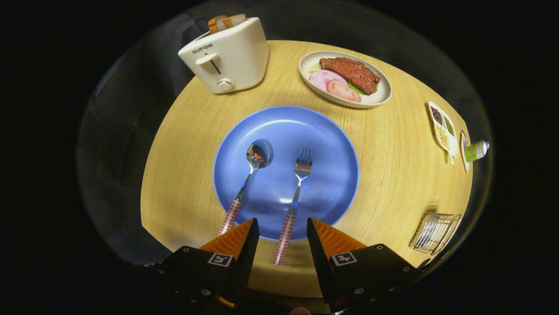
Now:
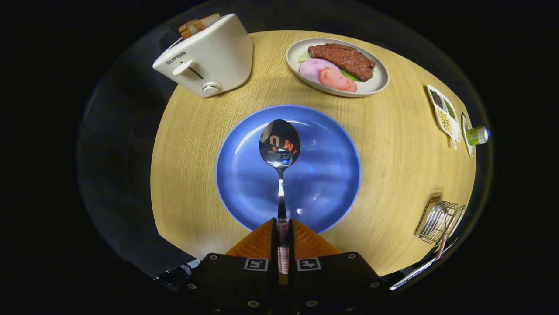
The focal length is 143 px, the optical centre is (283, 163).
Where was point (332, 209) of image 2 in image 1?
[329, 213]
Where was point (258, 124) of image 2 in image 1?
[264, 121]
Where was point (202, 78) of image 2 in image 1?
[220, 73]
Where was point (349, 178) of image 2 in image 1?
[347, 183]
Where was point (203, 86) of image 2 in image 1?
[219, 82]
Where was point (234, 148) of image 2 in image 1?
[236, 142]
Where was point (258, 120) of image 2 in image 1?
[264, 118]
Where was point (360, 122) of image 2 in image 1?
[362, 131]
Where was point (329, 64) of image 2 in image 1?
[337, 76]
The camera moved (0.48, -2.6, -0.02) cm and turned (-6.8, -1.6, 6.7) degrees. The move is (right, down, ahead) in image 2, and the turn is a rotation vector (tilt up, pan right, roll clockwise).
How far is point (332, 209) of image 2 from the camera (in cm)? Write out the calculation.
Match in image 1: (329, 213)
Lens distortion: too large to triangulate
Depth by eye ~ 18.3 cm
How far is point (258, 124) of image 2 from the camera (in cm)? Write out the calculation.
Match in image 1: (264, 121)
Lens distortion: too large to triangulate
Depth by eye ~ 20.0 cm
